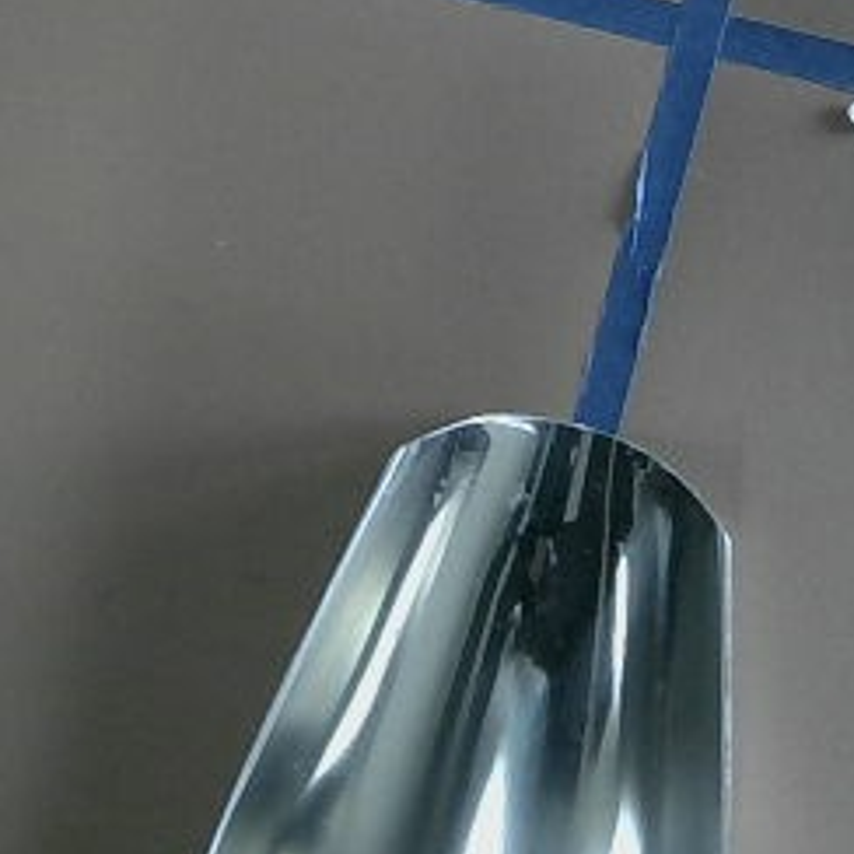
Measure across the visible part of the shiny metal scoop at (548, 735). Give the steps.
Physical size ≈ 9.2 cm
Edge pixels: (260, 735), (726, 735)
Size in the image = 726 - 260 = 466 px
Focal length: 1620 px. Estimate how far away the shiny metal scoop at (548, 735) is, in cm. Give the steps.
Depth = focal length * physical size / size in the image = 1620 * 9.2 / 466 = 32.0 cm
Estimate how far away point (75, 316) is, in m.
0.354
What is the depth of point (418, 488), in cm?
32.9
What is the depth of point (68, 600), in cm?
34.8
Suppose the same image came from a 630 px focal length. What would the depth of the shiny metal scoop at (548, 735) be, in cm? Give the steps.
Depth = focal length * physical size / size in the image = 630 * 9.2 / 466 = 12.4 cm
